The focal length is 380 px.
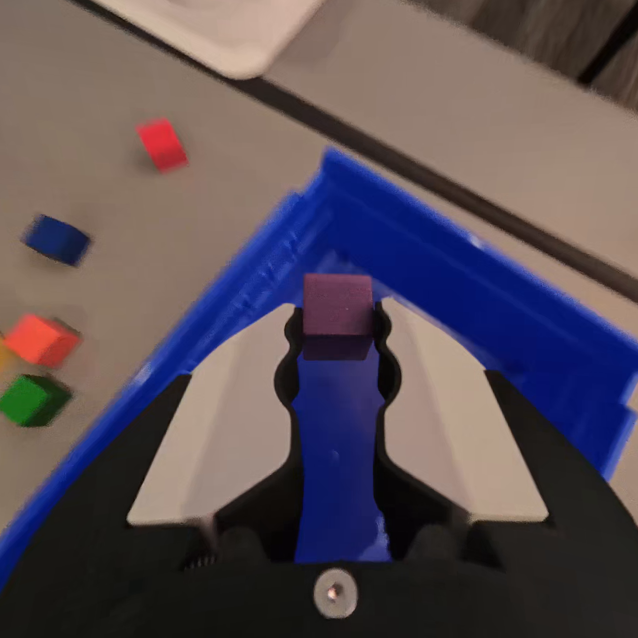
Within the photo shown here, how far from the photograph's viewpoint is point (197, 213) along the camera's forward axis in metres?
0.320

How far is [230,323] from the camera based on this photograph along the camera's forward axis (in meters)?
0.227

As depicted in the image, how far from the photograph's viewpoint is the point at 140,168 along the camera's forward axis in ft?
1.081

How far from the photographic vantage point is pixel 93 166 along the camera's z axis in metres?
0.330

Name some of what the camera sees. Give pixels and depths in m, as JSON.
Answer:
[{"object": "blue bin", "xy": [467, 266], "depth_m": 0.223}, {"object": "purple cube", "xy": [337, 305], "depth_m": 0.134}]

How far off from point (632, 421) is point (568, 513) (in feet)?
0.541

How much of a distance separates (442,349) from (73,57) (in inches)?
16.88

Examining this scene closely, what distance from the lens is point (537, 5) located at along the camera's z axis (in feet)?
4.331

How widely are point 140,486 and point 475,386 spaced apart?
0.073 m

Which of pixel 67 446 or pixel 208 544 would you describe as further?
pixel 67 446

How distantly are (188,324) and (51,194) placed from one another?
22.4cm

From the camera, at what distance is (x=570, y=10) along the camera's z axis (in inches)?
51.80

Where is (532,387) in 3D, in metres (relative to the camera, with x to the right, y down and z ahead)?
(0.155, 0.050, 0.265)

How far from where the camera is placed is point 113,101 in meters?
0.346

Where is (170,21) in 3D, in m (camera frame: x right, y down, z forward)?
(-0.133, -0.270, 0.363)

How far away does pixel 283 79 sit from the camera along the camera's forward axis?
353 mm

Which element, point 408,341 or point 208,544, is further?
point 408,341
